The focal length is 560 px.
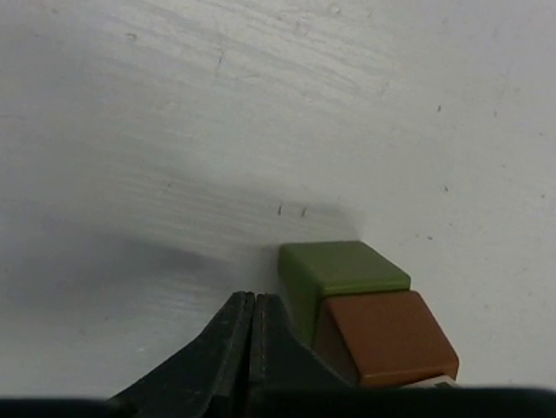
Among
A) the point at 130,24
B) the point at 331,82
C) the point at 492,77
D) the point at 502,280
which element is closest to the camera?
the point at 130,24

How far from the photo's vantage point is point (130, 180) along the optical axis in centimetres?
15.0

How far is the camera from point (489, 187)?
19.7 centimetres

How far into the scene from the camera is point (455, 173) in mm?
190

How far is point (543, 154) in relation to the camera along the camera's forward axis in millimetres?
202

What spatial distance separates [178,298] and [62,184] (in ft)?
0.156

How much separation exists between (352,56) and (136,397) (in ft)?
0.389

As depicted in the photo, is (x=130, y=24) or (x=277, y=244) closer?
(x=130, y=24)

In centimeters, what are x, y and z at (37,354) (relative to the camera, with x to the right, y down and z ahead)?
(-6.8, 4.1, 15.5)

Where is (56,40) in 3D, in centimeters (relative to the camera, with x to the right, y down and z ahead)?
(-5.3, -4.0, 13.4)

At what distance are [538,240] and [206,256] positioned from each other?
5.21 inches

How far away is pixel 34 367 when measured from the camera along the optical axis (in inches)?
6.13

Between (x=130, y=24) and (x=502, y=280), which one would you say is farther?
(x=502, y=280)

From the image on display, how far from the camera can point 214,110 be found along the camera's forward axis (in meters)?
0.153

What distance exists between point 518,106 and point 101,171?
138 millimetres

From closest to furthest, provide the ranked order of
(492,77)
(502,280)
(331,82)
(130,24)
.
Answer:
(130,24), (331,82), (492,77), (502,280)

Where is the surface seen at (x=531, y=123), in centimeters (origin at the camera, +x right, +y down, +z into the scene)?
(8.9, -3.0, 19.5)

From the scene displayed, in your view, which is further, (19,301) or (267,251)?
(267,251)

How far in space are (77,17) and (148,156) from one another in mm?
38

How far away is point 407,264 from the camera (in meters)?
0.194

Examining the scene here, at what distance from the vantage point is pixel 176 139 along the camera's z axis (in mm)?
152

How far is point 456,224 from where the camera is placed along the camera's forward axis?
197 mm

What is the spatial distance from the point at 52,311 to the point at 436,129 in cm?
13.0
